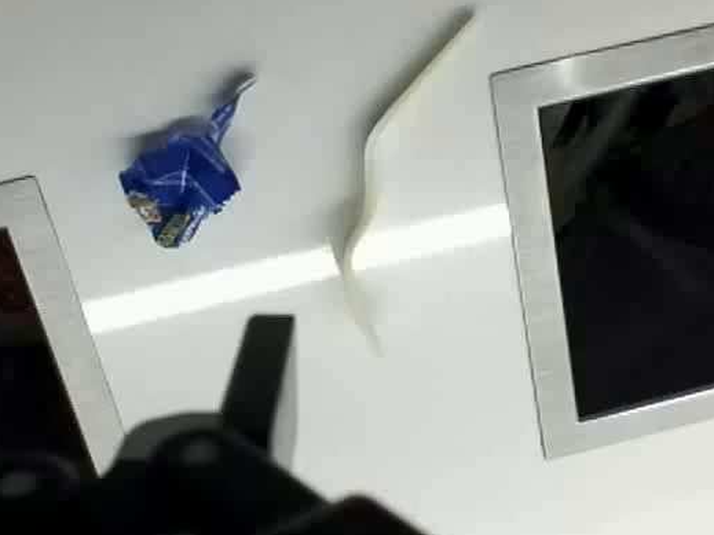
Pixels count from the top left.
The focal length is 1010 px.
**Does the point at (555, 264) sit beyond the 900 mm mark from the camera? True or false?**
false

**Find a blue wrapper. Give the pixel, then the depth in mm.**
(182, 182), 394 mm

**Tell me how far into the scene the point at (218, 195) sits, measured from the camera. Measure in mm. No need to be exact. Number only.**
396

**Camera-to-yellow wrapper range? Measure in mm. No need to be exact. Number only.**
yellow wrapper not visible

